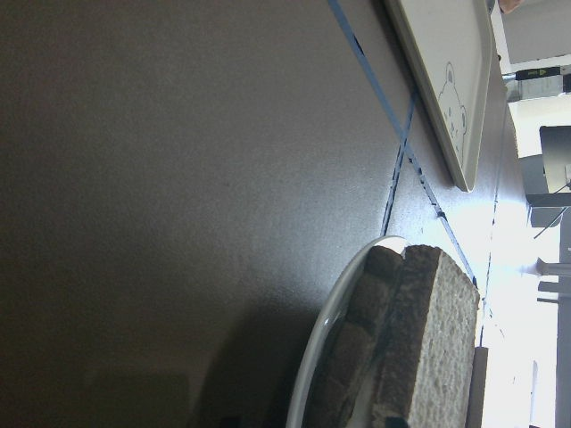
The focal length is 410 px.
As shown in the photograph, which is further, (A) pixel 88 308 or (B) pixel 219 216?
(B) pixel 219 216

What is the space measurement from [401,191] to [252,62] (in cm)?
19.1

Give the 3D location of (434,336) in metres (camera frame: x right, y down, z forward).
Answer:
(0.069, 0.056, 0.194)

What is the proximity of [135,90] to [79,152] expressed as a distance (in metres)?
0.03

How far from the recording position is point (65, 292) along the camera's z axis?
0.12 meters

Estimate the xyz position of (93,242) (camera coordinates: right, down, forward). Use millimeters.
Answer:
(-58, 8, 125)

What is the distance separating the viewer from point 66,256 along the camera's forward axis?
0.391ft

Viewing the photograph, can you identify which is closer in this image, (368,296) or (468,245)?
(368,296)

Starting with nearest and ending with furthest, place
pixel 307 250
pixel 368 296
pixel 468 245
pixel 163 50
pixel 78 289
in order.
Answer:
pixel 78 289, pixel 163 50, pixel 368 296, pixel 307 250, pixel 468 245

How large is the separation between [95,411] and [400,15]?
0.30 metres

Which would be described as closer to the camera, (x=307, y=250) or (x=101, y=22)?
(x=101, y=22)

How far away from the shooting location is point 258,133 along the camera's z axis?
18.8 cm

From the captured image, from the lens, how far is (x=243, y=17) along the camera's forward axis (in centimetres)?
18.0

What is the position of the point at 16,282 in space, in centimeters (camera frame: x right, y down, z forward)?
(-7.1, 1.7, 10.8)

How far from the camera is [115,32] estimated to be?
0.430 ft

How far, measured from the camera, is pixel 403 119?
1.100 ft

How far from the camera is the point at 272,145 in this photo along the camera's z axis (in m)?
0.20

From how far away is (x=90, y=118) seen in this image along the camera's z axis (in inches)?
4.91

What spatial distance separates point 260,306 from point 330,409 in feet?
0.18

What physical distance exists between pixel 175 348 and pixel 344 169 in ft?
0.49

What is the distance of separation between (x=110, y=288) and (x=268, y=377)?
95 millimetres

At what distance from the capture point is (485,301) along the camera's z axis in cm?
61.7

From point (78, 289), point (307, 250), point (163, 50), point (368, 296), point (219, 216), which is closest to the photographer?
point (78, 289)
